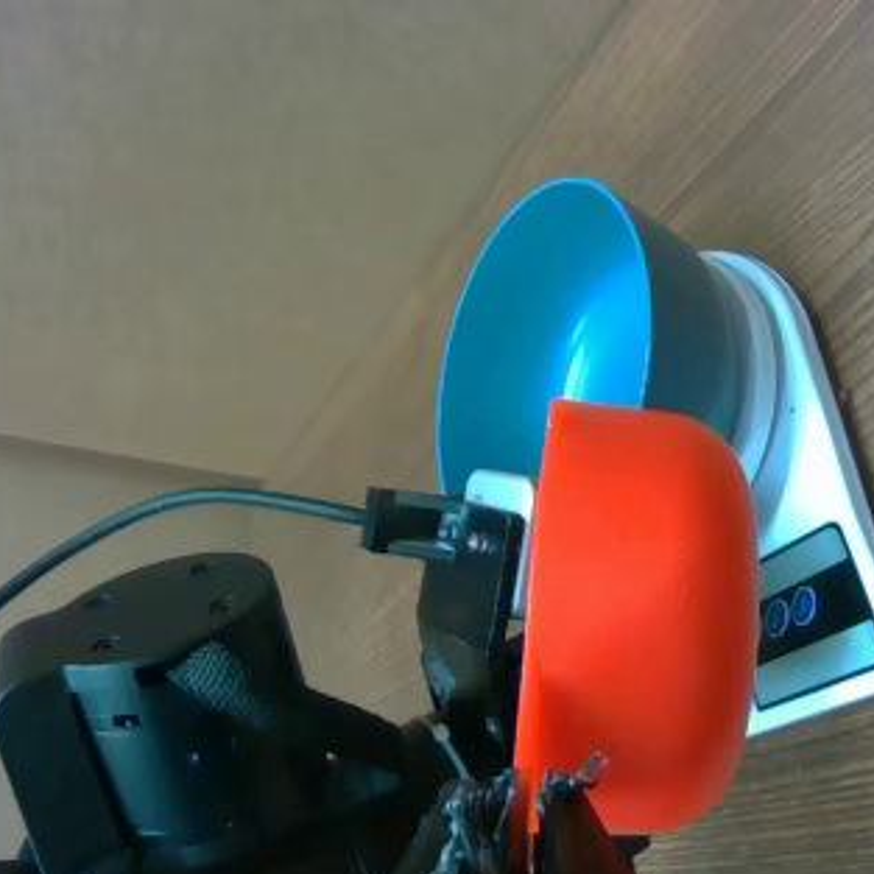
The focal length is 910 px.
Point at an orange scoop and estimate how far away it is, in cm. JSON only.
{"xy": [640, 610], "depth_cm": 10.7}
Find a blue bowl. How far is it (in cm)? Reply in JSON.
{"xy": [590, 316], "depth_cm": 43.7}
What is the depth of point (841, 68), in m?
0.390
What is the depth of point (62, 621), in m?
0.218
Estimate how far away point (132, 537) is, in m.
0.984
